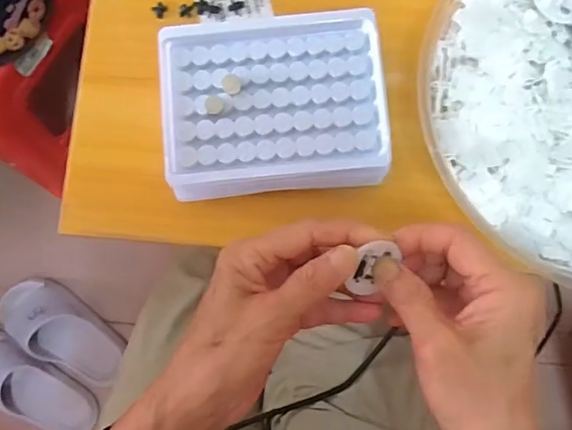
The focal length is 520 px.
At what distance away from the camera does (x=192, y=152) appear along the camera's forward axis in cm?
31.1

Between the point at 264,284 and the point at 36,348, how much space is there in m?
0.67

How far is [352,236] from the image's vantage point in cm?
26.6

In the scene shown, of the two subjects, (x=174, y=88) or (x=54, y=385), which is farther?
(x=54, y=385)

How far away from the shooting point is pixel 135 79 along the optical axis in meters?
0.36

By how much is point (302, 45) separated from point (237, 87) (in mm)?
47

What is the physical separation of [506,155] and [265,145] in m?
0.14

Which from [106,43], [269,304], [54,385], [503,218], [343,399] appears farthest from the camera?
[54,385]

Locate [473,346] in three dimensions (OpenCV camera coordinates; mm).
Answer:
(84, 60, 233)

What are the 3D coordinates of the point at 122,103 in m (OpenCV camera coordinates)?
(-0.111, -0.075, 0.358)

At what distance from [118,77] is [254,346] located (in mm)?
216

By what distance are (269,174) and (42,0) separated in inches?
18.48

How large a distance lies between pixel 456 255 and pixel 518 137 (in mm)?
102

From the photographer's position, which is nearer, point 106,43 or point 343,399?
point 106,43

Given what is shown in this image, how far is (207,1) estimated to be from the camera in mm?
362

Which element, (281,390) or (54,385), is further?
(54,385)

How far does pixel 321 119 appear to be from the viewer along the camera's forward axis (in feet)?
1.03

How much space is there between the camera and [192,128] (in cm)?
31.4

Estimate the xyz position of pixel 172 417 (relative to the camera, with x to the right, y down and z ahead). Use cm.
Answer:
(-5.2, 9.4, 23.6)

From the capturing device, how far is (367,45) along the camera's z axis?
12.59 inches

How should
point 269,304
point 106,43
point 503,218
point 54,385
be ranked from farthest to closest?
point 54,385 → point 106,43 → point 503,218 → point 269,304

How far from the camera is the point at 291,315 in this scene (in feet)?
0.81

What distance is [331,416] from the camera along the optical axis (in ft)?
1.35
